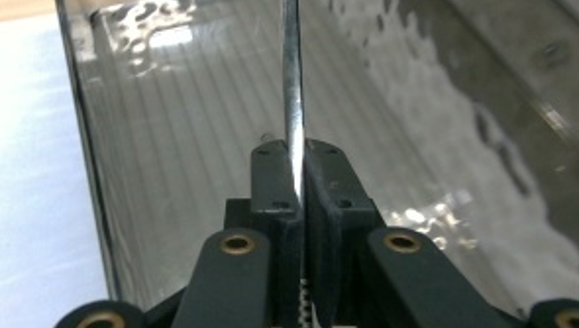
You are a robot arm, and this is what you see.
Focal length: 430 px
Operator: From the camera's viewpoint, is the point at (22, 95) closer in than the point at (558, 275)?
Options: Yes | No
Robot: No
Operator: From the camera's viewpoint, is the point at (30, 309) closer in than the point at (10, 164)?
Options: No | Yes
Robot: Yes
Operator: From the camera's viewpoint, is the point at (511, 291) closer in than the point at (546, 158)?
Options: No | Yes
Robot: No
